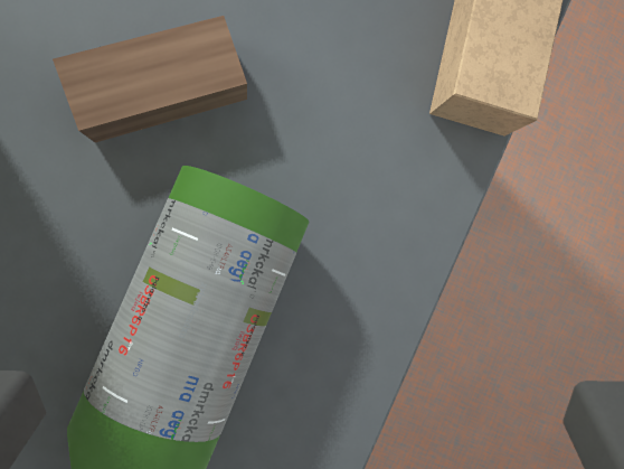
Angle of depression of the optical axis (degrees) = 83
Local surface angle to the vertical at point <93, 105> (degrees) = 90
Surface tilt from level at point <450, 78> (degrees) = 90
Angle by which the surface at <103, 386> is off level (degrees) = 43
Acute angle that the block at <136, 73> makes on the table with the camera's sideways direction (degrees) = 19
